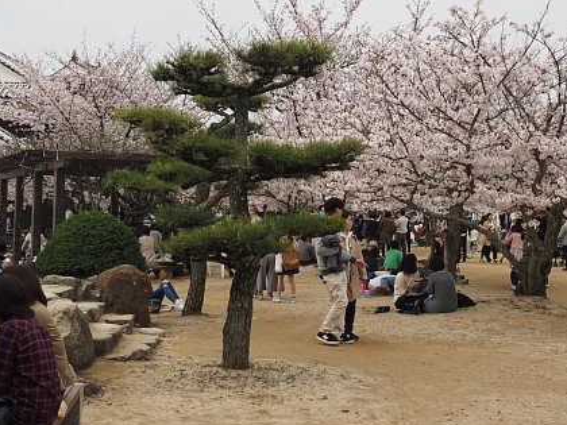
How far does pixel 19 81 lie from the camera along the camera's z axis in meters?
30.1

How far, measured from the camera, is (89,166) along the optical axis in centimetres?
1543

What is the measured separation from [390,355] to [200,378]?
8.87 feet

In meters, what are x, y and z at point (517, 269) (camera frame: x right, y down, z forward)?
(4.39, 1.06, 14.50)

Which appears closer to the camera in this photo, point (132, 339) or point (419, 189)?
point (132, 339)

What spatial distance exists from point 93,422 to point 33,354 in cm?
211

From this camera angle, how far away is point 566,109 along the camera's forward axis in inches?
506

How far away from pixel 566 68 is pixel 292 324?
21.1 feet

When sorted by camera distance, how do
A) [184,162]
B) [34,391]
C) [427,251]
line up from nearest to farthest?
[34,391]
[184,162]
[427,251]

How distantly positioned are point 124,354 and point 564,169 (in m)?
8.13

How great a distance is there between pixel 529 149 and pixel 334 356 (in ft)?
18.0

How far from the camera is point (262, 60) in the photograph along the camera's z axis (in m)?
7.66

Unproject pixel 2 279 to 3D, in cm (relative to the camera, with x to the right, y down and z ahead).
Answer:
(-152, 37, 407)

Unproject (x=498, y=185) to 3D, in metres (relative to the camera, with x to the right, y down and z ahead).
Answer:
(3.72, -0.47, 13.28)

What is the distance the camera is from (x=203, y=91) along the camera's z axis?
8035 mm

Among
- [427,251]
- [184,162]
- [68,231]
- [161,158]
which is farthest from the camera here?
[427,251]

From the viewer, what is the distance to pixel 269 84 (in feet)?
27.3

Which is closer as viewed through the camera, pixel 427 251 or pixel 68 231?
pixel 68 231

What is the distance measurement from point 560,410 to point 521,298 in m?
7.72

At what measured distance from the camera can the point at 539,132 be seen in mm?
12214

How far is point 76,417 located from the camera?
5.30 metres

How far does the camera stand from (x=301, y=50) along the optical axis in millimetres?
7572

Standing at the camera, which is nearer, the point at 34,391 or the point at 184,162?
the point at 34,391
